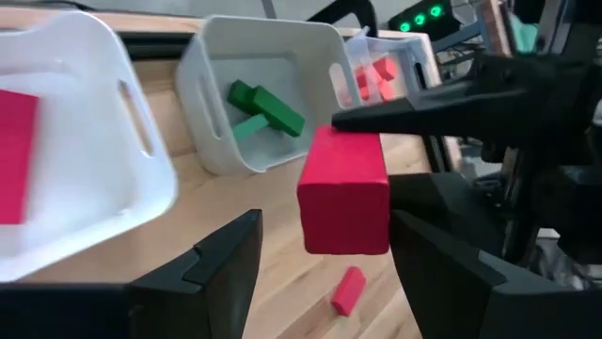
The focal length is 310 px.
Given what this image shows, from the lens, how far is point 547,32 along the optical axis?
0.144m

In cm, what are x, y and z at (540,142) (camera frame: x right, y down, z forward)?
(10.4, -1.3, 13.1)

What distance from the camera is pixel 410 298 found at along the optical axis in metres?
0.092

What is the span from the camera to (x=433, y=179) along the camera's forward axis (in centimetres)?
18.6

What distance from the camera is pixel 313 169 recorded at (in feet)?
0.395

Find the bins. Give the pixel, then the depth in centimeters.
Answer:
(284,75), 40.3 centimeters

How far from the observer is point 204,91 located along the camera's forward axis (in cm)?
27.2

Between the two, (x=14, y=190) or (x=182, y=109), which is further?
(x=182, y=109)

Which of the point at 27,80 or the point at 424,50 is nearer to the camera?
the point at 27,80

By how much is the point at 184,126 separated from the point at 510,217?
28.0cm

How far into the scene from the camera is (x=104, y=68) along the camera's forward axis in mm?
222

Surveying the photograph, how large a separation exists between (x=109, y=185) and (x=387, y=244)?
239 millimetres

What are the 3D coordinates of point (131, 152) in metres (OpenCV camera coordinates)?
(-0.141, -0.017, 0.249)

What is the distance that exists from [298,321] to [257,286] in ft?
0.254

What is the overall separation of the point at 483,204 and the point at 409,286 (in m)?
0.102

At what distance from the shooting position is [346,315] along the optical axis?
0.408 m

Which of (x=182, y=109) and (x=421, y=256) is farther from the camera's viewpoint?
(x=182, y=109)

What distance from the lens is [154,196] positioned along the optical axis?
9.04 inches
